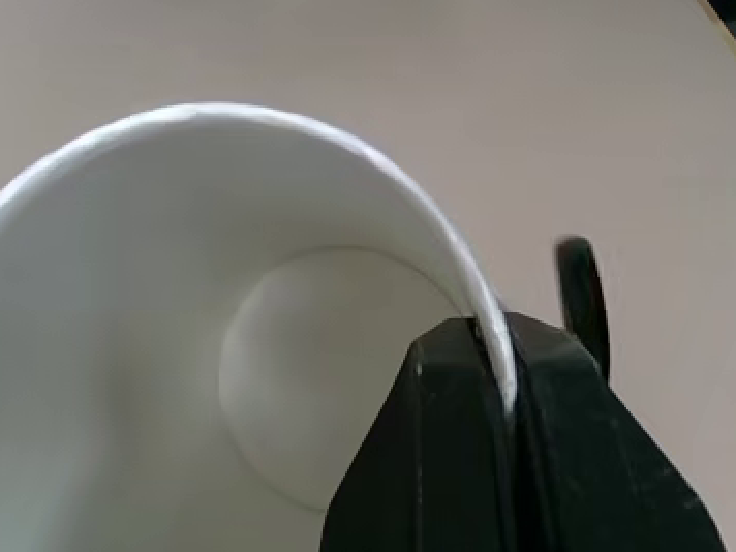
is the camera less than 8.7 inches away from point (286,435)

yes

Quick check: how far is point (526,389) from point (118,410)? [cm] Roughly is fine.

~7 centimetres

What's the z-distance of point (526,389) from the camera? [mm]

~73 millimetres

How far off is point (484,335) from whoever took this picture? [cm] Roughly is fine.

~8 centimetres

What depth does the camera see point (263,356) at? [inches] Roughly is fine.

~6 inches

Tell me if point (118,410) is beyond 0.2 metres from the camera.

no

